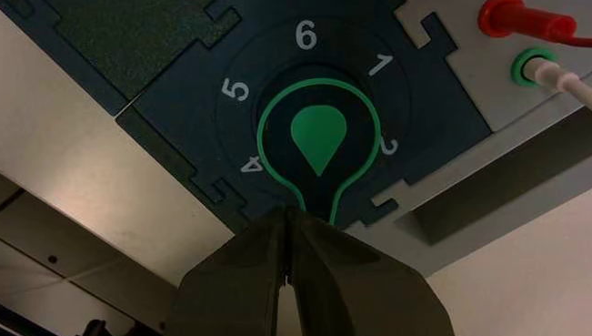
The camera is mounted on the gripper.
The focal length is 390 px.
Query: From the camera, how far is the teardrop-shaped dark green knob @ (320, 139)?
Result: Estimated at 0.13m.
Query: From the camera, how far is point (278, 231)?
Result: Estimated at 0.11m.
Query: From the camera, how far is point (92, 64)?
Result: Estimated at 0.14m.
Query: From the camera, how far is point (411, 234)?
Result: Estimated at 0.18m.
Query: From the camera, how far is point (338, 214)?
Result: Estimated at 0.17m.
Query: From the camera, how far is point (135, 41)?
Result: Estimated at 0.13m.
